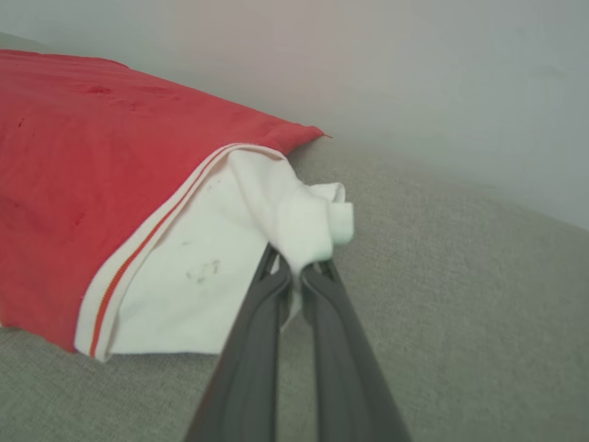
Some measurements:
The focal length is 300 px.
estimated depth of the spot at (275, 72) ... 47.0 centimeters.
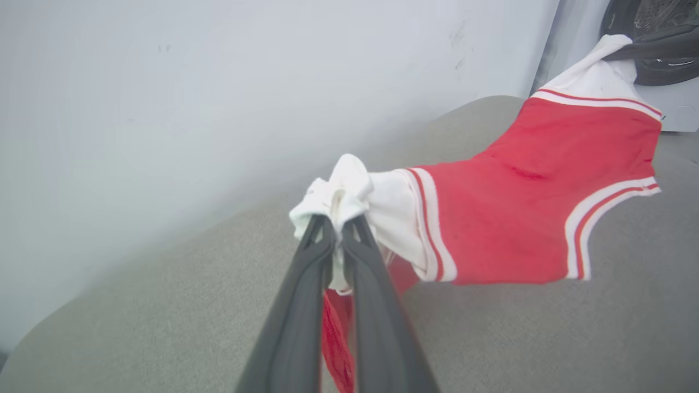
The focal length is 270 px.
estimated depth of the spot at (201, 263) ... 40.9 centimeters.
